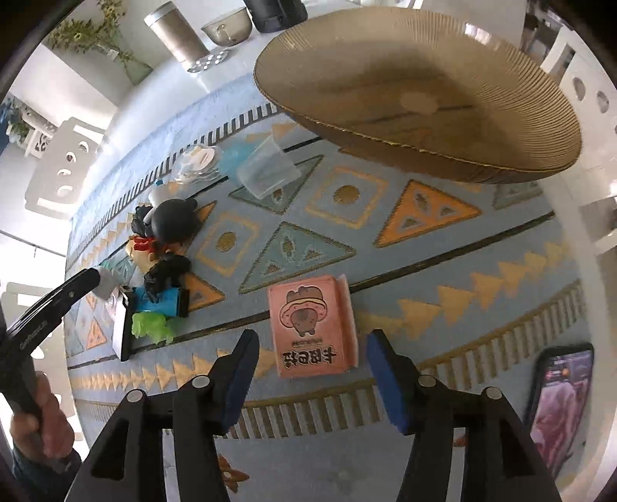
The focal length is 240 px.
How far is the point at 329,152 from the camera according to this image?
173mm

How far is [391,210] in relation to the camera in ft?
0.494

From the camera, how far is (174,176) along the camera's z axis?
19.8 cm

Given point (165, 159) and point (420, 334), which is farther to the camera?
point (165, 159)

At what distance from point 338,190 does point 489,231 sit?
0.114 metres

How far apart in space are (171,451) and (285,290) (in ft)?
0.672

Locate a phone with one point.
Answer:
(559,386)

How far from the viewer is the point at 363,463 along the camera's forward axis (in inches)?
4.65

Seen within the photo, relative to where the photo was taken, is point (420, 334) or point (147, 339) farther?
point (147, 339)

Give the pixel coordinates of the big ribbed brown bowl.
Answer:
(424, 77)

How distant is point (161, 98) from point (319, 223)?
1.544ft

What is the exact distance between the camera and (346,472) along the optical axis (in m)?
0.119

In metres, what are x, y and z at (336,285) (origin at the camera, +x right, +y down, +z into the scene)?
(0.014, 0.007, 0.129)

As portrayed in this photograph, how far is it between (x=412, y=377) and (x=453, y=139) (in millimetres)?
184

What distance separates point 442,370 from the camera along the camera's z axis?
0.398ft

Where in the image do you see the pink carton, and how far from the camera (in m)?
(314, 328), 0.123 m

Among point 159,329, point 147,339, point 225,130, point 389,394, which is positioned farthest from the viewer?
point 225,130

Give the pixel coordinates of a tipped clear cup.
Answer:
(268, 172)

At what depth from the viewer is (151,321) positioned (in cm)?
15.4

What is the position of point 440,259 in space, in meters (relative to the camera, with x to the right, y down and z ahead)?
(0.082, -0.009, 0.136)

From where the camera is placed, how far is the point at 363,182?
160 millimetres
